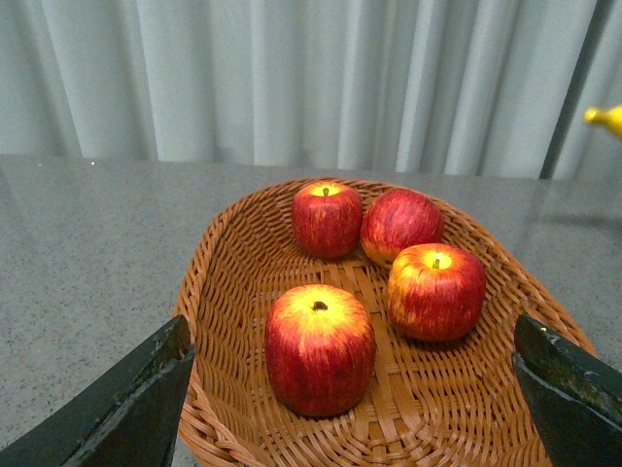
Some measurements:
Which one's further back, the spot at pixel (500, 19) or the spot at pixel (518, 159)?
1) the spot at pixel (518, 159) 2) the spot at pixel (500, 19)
1) the spot at pixel (518, 159)
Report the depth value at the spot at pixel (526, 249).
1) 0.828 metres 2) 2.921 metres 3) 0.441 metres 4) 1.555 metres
3) 0.441 metres
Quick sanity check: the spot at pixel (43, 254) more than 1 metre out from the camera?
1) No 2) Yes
1) No
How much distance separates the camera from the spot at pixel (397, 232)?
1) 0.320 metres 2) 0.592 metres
1) 0.320 metres
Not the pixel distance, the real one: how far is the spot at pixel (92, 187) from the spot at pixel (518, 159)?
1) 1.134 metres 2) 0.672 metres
2) 0.672 metres
